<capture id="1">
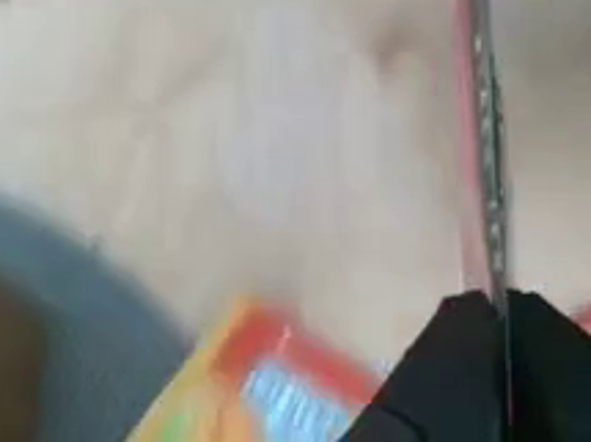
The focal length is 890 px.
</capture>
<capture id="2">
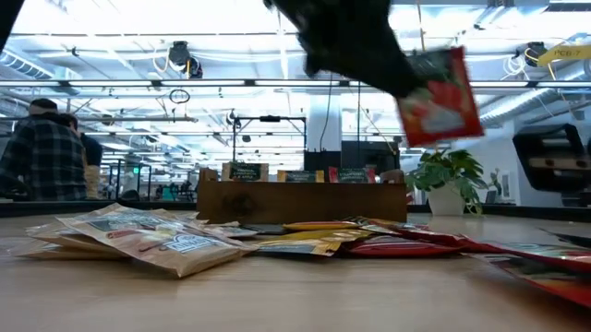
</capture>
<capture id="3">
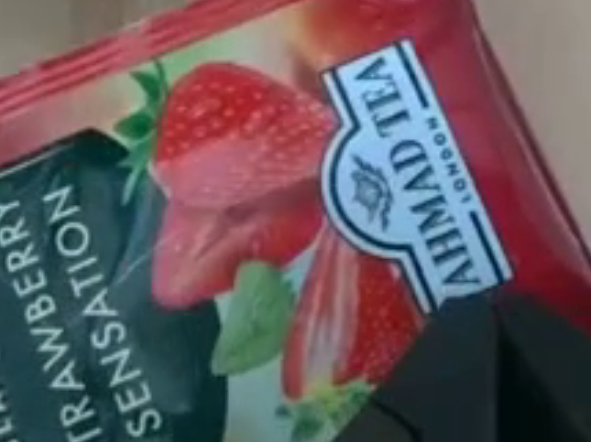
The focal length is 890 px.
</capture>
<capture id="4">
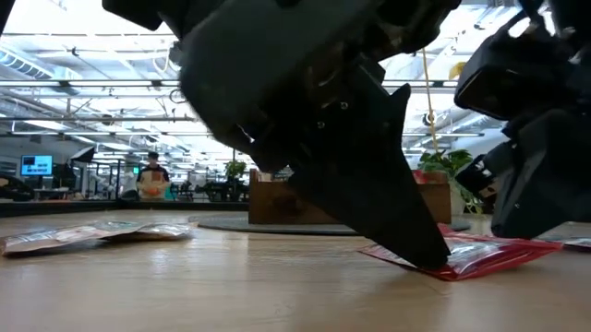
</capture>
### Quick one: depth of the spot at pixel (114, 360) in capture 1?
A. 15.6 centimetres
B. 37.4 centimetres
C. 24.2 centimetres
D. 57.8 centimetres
C. 24.2 centimetres

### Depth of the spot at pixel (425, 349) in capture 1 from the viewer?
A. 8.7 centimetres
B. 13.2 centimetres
A. 8.7 centimetres

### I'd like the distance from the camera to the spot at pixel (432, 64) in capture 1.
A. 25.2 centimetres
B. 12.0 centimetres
A. 25.2 centimetres

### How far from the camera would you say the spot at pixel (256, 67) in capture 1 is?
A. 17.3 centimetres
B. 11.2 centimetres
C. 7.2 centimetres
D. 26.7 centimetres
D. 26.7 centimetres

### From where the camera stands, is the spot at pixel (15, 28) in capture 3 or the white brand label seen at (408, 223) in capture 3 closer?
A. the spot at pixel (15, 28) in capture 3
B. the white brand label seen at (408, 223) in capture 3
B. the white brand label seen at (408, 223) in capture 3

